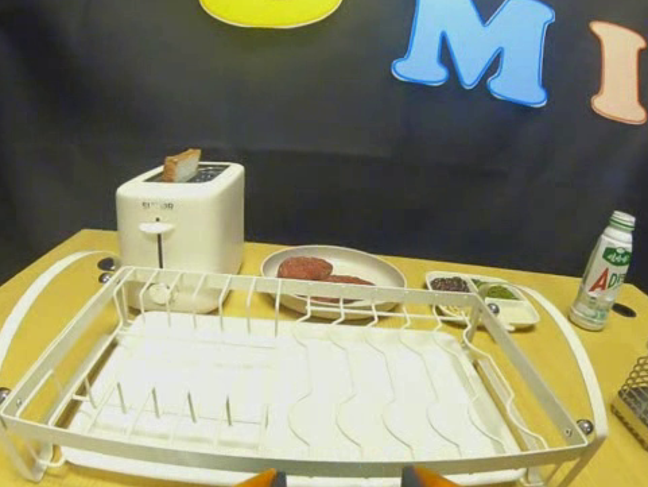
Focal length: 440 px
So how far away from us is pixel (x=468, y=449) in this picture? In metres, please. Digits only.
0.301
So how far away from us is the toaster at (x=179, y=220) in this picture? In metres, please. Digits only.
0.438
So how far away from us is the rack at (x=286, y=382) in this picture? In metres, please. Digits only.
0.371
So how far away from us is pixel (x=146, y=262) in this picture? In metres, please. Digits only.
0.446
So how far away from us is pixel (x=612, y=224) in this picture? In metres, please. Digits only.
0.524
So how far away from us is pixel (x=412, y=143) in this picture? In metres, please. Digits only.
0.824
